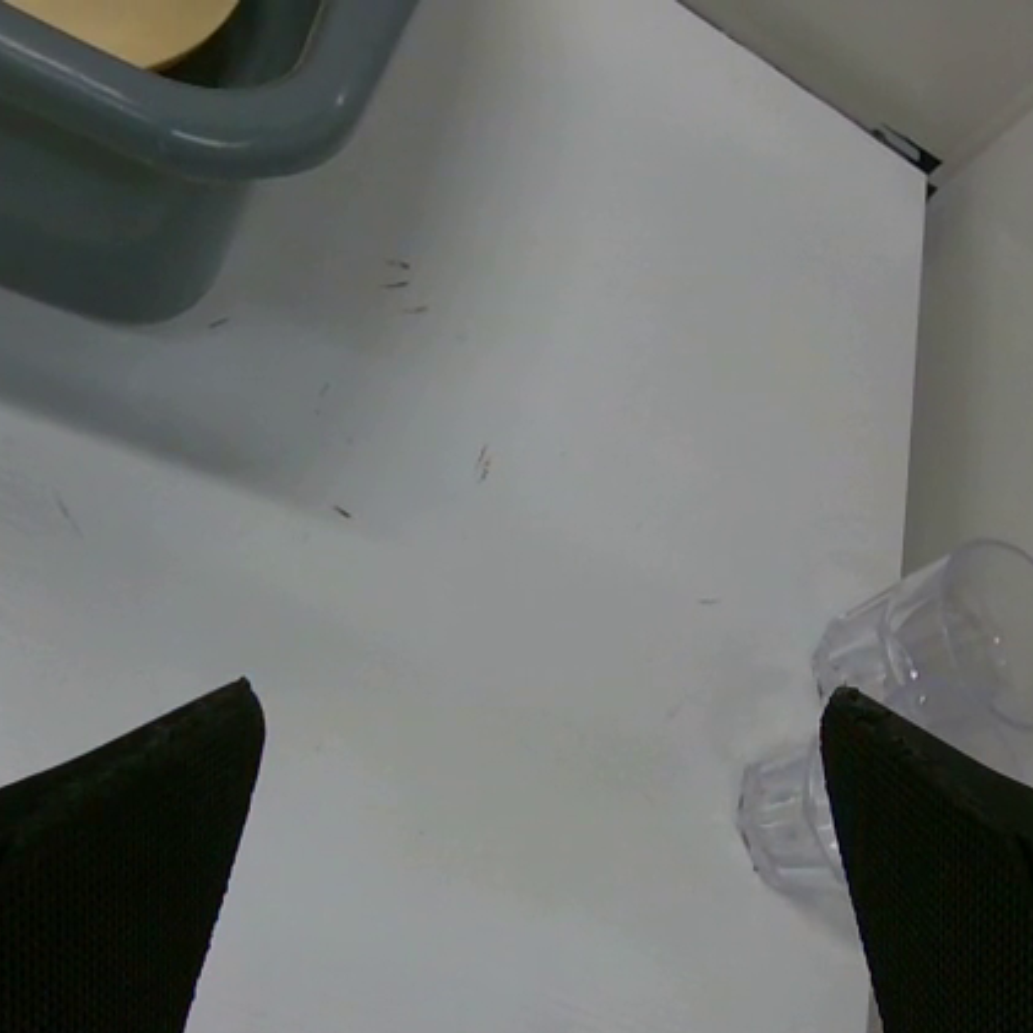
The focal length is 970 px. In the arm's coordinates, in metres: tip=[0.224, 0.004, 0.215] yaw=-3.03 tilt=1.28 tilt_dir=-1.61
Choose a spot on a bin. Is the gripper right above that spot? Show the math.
Bin: at (138, 148)
Spot straight below the gripper: (292, 838)
Gap right in the picture ≈ -0.078 m
Gap up in the picture ≈ 0.151 m
Picture right, in the arm's axes = (cos(yaw), sin(yaw)) = (cos(-3.03), sin(-3.03)) = (-0.994, -0.111)
Picture up, in the arm's axes = (-sin(yaw), cos(yaw)) = (0.111, -0.994)
Move = gap right · picture right + gap up · picture up = -0.078 · (-0.994, -0.111) + 0.151 · (0.111, -0.994) = (0.094, -0.141) m
Goal = tip + move = (0.224, 0.004) + (0.094, -0.141) = (0.318, -0.137) m
Length of the move = √(0.094² + (-0.141)²) = 0.169 m
Lined up (within 0.02 m)? 0.169 ≥ 0.02, so no
